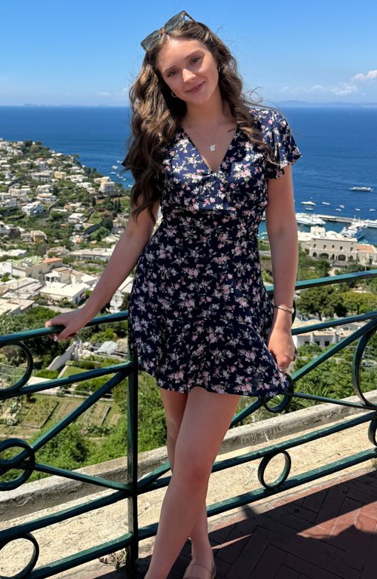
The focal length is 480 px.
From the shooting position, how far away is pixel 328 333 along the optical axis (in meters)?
23.3

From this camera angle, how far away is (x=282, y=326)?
3.74 ft

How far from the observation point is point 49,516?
1197mm

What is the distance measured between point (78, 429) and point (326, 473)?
19.2 m

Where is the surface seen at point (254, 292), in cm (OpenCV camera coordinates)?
(16, 1, 113)

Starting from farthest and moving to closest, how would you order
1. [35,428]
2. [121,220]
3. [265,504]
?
[121,220] → [35,428] → [265,504]

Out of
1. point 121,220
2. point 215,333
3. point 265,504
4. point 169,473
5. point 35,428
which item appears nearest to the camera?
point 215,333

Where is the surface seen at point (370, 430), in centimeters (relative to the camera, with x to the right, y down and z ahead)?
(68, 52, 177)

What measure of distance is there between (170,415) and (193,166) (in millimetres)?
616

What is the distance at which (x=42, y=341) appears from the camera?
30.4m

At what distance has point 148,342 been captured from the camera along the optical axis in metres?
1.15

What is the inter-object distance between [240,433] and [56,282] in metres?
39.9

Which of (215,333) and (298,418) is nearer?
(215,333)

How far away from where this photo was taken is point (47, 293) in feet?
125

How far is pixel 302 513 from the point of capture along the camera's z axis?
5.05 ft

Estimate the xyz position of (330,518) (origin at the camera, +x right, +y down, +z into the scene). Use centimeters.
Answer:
(45, 73, 151)

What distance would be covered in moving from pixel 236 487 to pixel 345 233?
5753cm

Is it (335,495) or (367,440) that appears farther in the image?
(367,440)

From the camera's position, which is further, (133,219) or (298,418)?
(298,418)

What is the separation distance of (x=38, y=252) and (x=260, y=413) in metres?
41.6

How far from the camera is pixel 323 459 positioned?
6.78ft

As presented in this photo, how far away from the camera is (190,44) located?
1115mm

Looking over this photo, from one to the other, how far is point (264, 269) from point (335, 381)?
28328 millimetres
